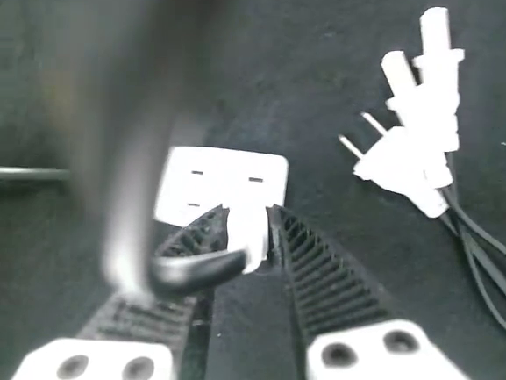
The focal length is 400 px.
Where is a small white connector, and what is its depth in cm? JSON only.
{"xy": [414, 105], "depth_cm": 15.1}
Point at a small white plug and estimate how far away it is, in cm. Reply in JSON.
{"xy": [390, 164], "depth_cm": 16.1}
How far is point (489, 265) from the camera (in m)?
0.170
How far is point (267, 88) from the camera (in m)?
0.162
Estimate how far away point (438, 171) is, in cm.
15.5
